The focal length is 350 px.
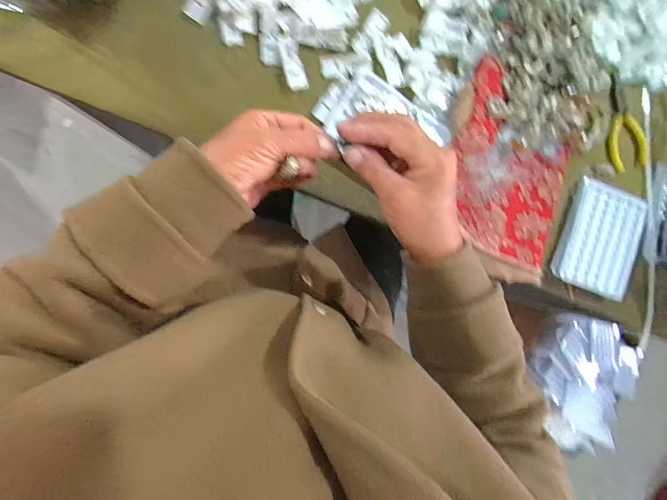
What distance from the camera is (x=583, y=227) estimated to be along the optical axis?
0.448 metres

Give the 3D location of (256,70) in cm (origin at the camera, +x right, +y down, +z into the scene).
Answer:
(-8.3, -19.4, 37.0)

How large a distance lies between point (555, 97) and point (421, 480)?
44.4 centimetres

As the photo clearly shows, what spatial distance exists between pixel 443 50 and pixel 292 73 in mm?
184

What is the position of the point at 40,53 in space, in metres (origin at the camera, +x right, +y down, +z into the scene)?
(-0.293, -0.197, 0.332)

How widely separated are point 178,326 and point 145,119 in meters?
0.248

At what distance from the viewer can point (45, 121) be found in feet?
3.036

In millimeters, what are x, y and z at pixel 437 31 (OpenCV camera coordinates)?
(121, -256, 405)

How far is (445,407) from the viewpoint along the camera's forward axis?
0.248 m

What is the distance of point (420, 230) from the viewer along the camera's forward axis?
27.1cm

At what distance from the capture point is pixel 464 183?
412mm

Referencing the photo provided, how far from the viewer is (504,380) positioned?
30.1 centimetres

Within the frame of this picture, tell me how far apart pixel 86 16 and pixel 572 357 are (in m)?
1.110

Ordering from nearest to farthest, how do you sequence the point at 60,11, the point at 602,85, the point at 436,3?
1. the point at 60,11
2. the point at 436,3
3. the point at 602,85

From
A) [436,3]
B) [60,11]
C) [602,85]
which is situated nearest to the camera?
[60,11]

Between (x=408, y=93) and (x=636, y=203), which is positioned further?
(x=636, y=203)

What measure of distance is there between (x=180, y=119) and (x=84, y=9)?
13.3 centimetres

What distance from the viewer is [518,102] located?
406 millimetres

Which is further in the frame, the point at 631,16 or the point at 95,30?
the point at 631,16

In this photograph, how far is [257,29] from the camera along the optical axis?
1.181 feet

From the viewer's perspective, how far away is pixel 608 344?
3.035 feet

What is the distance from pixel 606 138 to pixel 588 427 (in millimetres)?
753

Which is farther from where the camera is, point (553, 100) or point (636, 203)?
point (636, 203)
